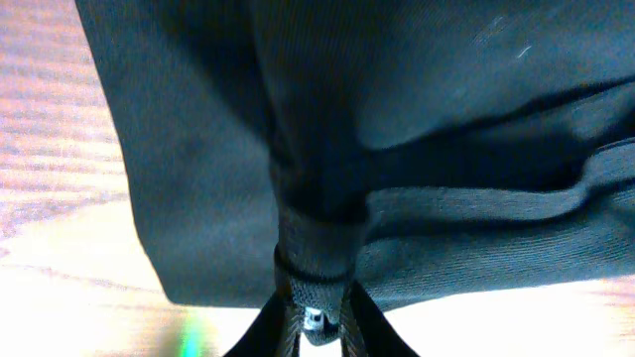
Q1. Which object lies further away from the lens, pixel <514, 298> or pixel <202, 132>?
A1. pixel <514, 298>

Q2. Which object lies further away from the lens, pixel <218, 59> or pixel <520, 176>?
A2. pixel <520, 176>

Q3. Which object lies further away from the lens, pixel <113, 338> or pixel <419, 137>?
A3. pixel <113, 338>

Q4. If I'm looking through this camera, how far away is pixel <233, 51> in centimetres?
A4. 9.7 centimeters

